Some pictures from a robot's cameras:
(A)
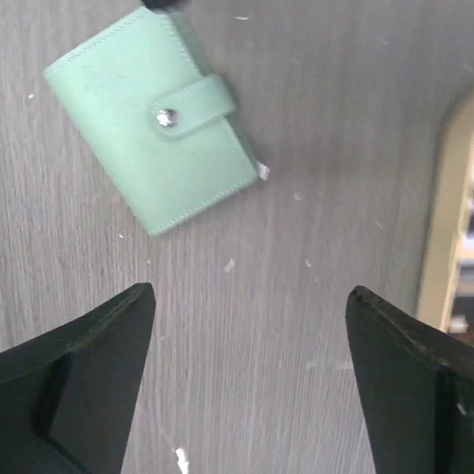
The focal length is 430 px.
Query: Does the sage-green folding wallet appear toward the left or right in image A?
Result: left
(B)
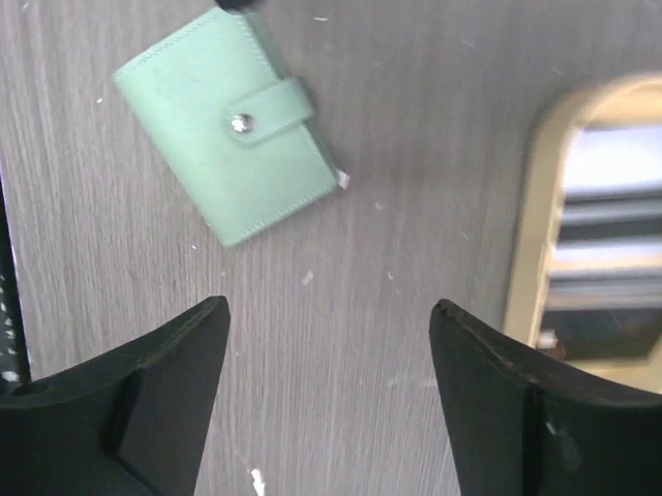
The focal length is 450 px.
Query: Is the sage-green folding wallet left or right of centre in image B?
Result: left
